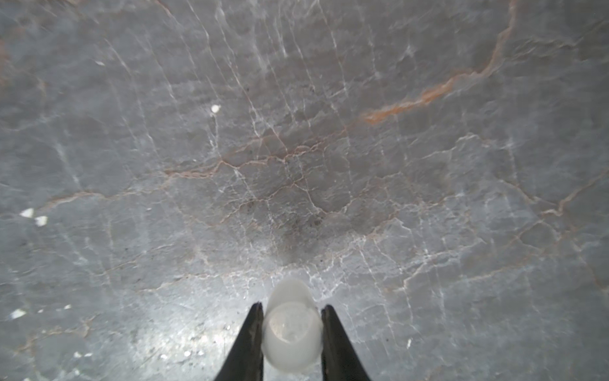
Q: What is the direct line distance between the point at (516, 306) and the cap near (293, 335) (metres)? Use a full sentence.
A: The estimated distance from the cap near (293, 335) to the point at (516, 306) is 0.157 metres.
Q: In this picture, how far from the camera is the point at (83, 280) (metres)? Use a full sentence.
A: Relative to the camera, the point at (83, 280) sits at a depth of 0.116 metres.
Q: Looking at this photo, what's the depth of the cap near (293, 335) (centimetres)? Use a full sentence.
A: The cap near (293, 335) lies at roughly 8.2 centimetres from the camera.
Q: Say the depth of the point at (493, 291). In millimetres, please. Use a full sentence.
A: From the viewpoint of this photo, the point at (493, 291) is 146 millimetres away.
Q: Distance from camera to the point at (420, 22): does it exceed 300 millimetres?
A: No
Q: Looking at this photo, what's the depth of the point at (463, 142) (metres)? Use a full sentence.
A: The camera sees the point at (463, 142) at a depth of 0.132 metres.
